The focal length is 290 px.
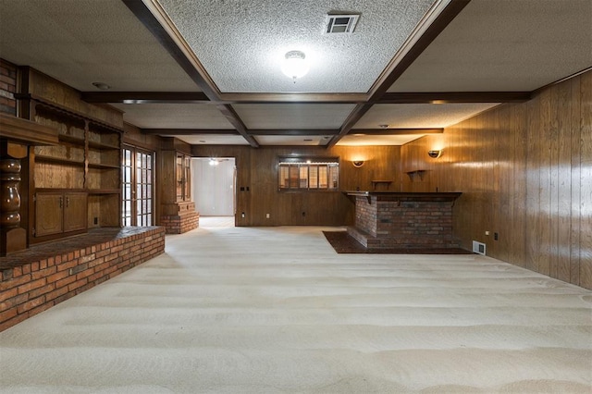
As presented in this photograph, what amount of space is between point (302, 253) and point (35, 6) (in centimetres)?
396

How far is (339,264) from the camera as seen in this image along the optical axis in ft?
13.3

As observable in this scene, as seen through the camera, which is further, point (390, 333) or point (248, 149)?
point (248, 149)

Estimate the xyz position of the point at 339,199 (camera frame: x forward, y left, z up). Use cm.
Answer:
(833, -127, -7)

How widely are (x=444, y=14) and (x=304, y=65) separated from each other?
1.24 metres

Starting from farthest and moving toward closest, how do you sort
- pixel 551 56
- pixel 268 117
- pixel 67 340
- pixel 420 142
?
pixel 420 142 > pixel 268 117 > pixel 551 56 > pixel 67 340

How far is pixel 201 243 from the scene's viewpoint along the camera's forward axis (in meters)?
5.59

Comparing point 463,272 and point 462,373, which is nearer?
point 462,373

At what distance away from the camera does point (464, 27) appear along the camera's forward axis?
7.50 ft

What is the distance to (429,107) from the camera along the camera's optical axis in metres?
4.57

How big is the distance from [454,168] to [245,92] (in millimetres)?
4216

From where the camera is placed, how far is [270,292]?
9.59ft

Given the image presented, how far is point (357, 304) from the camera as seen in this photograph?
2.62m

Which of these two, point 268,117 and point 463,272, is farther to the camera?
point 268,117

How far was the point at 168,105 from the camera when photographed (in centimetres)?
452

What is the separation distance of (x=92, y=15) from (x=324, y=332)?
115 inches

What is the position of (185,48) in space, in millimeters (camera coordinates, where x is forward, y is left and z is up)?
(2586, 989, 1328)

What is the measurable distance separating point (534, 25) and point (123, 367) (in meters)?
3.76

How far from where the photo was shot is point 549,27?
2281 millimetres

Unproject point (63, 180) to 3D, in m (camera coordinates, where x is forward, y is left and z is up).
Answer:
(3.91, 3.15, 0.22)

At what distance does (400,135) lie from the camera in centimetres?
656

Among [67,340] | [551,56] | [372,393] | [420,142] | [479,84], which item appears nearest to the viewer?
[372,393]

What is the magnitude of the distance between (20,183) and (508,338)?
15.2 ft
